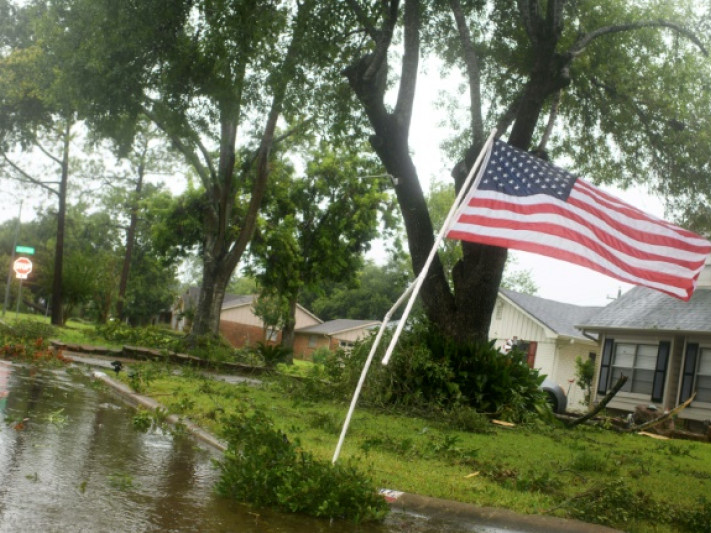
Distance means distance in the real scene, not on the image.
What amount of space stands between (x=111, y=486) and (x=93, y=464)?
0.86 meters

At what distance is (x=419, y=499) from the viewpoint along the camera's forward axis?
6.30 meters

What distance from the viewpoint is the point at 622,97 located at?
18.1 metres

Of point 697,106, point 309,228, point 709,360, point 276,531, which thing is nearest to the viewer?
point 276,531

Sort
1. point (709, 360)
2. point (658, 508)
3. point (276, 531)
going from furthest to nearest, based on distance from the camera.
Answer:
point (709, 360) → point (658, 508) → point (276, 531)

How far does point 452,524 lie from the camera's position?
5870 mm

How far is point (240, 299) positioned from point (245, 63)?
61.6 metres

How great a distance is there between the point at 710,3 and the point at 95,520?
15.9 metres

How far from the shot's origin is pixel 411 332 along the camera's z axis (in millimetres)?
15584

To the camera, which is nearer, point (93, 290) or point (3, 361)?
point (3, 361)

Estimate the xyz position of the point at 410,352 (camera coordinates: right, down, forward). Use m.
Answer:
(1.00, 1.57, 14.69)

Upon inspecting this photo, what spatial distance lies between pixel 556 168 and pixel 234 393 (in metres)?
7.80

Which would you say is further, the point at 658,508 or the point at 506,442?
the point at 506,442

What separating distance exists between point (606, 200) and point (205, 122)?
11.1 metres

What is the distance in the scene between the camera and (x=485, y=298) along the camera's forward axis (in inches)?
613

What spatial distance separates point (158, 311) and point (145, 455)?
231ft

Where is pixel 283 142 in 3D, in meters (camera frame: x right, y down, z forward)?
(-2.76, -4.76, 31.03)

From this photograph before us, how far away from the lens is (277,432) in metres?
6.44

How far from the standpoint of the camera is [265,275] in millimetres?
37556

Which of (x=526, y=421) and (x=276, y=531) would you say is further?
(x=526, y=421)

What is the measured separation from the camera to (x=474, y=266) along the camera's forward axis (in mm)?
15443

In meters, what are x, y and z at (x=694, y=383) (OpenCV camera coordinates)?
(9.81, 3.39, 23.16)

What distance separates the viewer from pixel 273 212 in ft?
123
